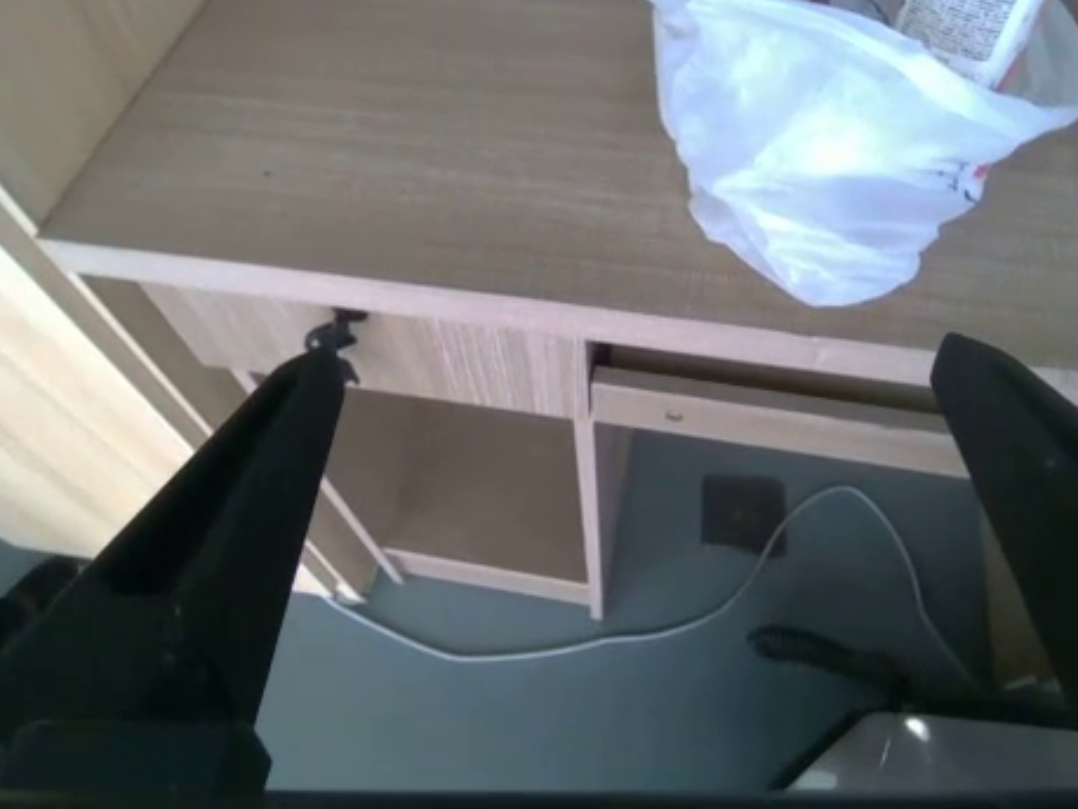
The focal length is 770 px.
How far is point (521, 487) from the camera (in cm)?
97.7
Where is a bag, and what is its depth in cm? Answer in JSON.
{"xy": [836, 137], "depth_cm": 33.2}
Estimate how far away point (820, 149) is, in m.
0.335
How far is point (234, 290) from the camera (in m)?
0.445
